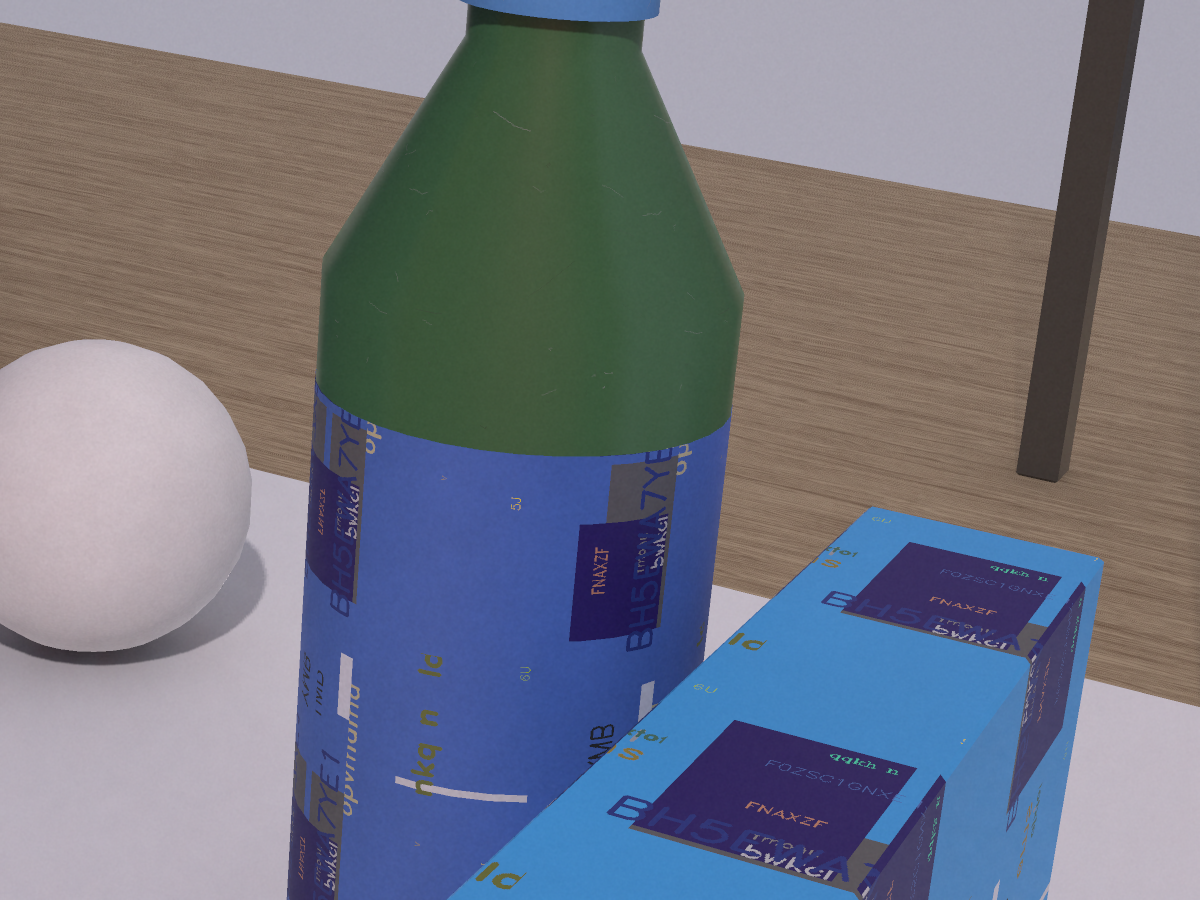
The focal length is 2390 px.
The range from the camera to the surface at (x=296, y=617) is 0.54 meters.
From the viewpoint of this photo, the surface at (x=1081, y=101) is 3.07 meters away.
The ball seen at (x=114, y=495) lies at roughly 0.48 meters from the camera.
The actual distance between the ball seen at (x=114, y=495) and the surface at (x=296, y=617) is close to 0.08 meters.
